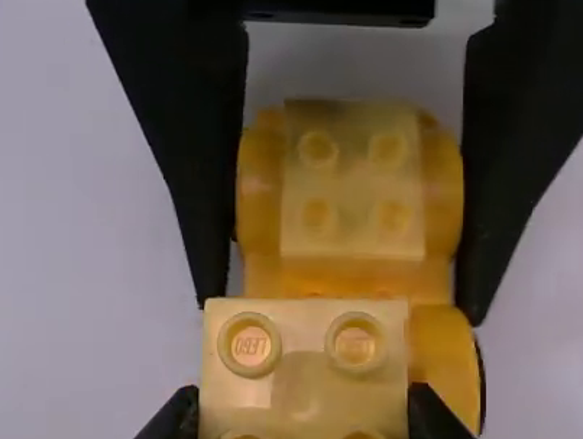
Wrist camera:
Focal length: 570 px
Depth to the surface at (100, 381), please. 15.2 centimeters.
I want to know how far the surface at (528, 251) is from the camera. 16.2 centimeters.
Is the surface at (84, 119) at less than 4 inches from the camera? No.
